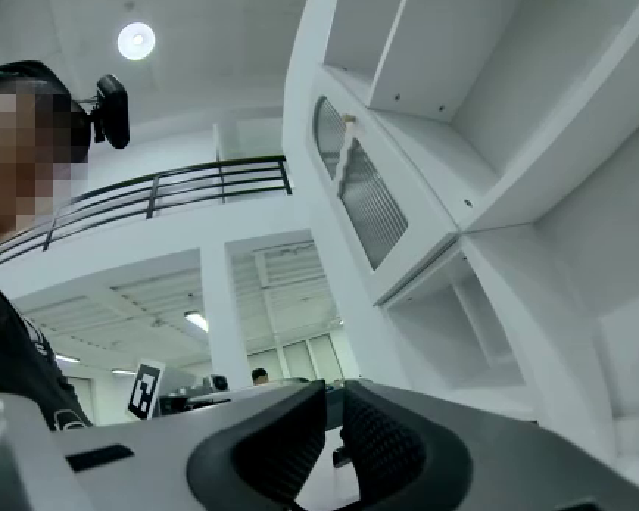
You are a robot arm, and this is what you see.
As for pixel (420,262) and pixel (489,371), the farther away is pixel (489,371).
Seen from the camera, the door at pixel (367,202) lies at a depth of 47.4 cm.
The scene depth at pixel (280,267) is 282.5 cm.
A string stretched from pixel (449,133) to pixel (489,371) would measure 58.0 cm.
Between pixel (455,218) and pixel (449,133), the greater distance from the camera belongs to pixel (449,133).
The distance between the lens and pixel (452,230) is 26.3 cm.
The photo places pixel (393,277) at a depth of 40.7 cm.
